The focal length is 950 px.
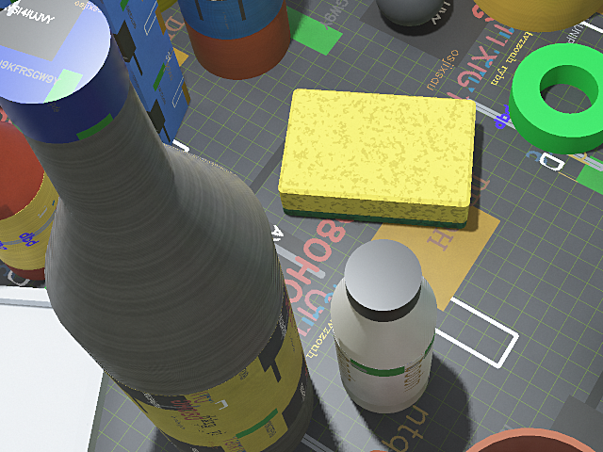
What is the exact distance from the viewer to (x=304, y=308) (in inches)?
19.70

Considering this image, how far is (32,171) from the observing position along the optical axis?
0.449 metres

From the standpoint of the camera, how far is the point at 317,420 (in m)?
0.474

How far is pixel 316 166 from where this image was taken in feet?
1.649

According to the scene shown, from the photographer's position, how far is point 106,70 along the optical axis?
21.0cm

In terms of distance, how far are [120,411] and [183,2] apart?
22.0 centimetres

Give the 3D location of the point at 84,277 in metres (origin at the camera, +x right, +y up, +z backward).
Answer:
(-0.063, -0.015, -0.279)

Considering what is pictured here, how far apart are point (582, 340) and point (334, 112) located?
176mm

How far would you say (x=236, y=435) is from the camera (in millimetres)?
393

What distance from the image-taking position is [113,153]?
9.09 inches

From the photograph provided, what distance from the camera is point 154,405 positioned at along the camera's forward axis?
348 millimetres

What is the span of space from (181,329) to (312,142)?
0.236m

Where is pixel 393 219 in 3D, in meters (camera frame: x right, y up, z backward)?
(0.049, 0.003, -0.512)

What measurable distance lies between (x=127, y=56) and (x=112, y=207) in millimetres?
229

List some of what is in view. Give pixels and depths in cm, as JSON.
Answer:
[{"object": "bottle", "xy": [150, 242], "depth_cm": 26.6}]
